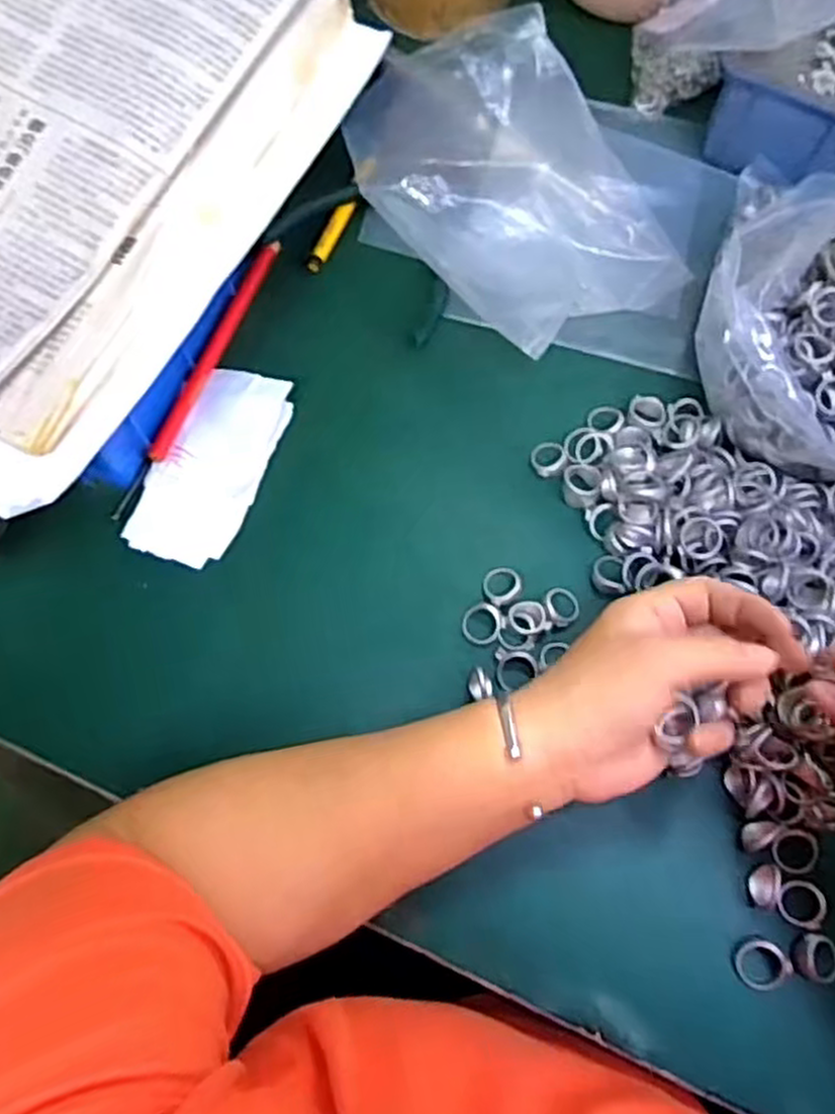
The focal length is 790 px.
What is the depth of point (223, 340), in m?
0.453
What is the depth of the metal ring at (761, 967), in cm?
36.3
